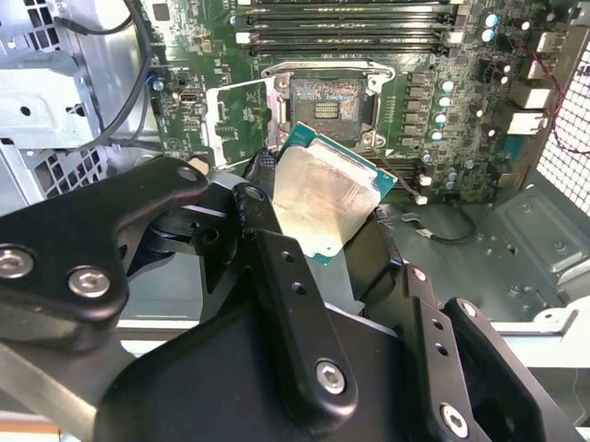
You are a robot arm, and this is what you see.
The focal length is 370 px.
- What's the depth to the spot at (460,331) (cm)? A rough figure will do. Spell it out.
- ten centimetres
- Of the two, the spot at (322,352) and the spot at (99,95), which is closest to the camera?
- the spot at (322,352)
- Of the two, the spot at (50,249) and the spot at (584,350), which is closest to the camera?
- the spot at (50,249)
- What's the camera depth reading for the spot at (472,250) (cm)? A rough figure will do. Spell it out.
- twenty-nine centimetres
